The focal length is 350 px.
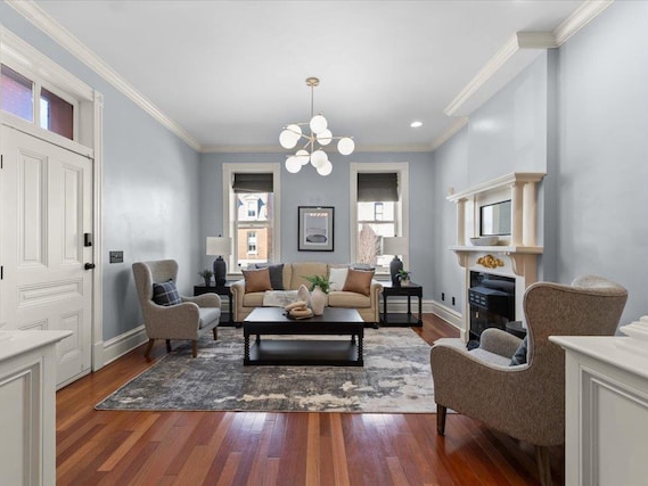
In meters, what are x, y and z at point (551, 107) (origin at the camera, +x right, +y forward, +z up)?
(1.82, 2.85, 1.09)

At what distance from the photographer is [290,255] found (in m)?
5.89

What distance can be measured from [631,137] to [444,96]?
208 cm

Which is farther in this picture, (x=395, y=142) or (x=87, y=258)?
(x=395, y=142)

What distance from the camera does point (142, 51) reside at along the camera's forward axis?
294 cm

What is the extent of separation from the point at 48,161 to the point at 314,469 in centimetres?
287

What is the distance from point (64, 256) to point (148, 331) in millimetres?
1083

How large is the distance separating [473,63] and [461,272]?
8.48 ft

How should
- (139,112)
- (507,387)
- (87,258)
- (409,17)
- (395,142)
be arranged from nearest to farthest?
(507,387), (409,17), (87,258), (139,112), (395,142)

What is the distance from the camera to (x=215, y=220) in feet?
19.3

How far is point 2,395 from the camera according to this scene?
93 cm

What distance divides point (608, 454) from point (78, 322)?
354cm

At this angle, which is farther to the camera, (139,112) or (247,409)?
(139,112)

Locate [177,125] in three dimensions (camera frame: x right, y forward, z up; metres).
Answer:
(-2.02, 4.74, 1.61)

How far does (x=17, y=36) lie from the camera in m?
2.29

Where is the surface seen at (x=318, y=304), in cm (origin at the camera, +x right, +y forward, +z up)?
(-6, 357, -63)

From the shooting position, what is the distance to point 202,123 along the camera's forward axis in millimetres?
4697

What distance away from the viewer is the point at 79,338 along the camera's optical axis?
2976 mm

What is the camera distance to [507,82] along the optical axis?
11.2ft

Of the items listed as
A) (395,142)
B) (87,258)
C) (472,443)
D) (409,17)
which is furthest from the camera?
(395,142)

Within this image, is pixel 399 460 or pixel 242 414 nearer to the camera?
pixel 399 460

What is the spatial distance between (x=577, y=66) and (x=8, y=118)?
401 centimetres

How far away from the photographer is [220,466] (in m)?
1.82
